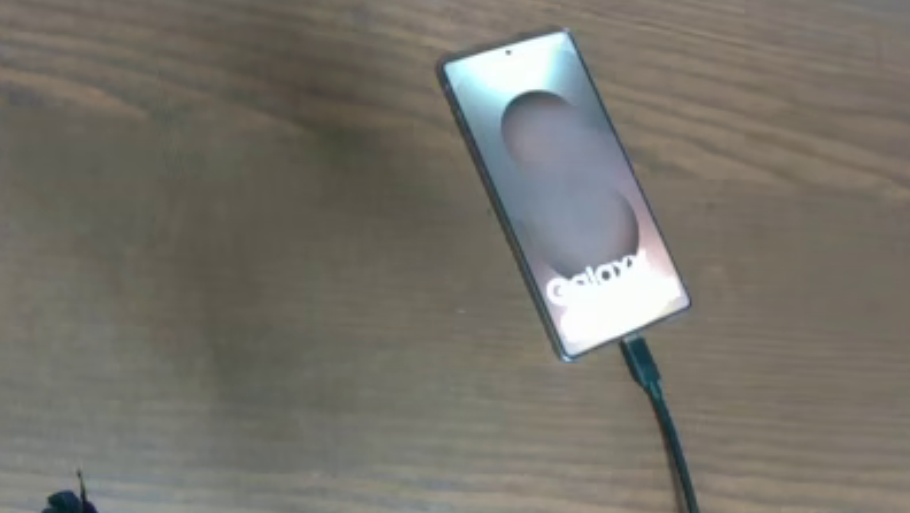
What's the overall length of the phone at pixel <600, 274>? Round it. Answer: close to 16 centimetres
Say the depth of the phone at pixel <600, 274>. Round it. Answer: Roughly 37 centimetres from the viewpoint.
